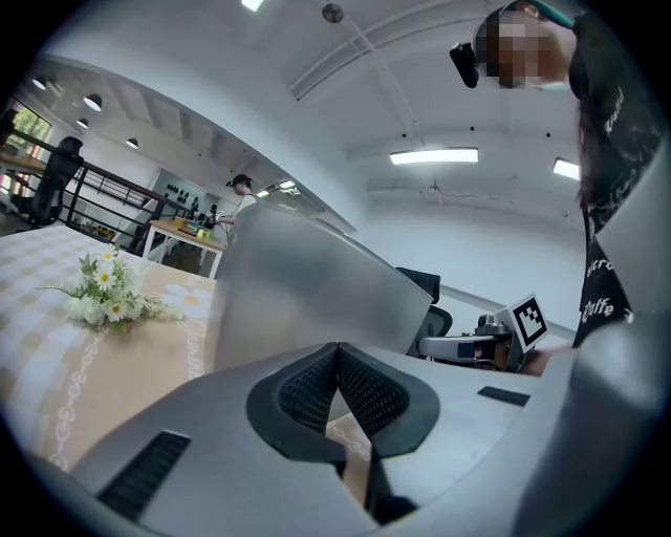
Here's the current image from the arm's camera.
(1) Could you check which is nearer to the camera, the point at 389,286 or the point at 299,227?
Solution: the point at 299,227
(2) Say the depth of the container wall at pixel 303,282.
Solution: approx. 0.10 m
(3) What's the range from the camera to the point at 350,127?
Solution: approx. 2.44 m
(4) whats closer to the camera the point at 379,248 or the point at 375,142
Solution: the point at 375,142
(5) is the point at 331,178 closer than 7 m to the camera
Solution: yes
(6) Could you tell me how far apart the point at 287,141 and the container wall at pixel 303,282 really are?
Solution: approx. 3.20 m
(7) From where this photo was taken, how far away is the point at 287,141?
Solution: approx. 2.27 m
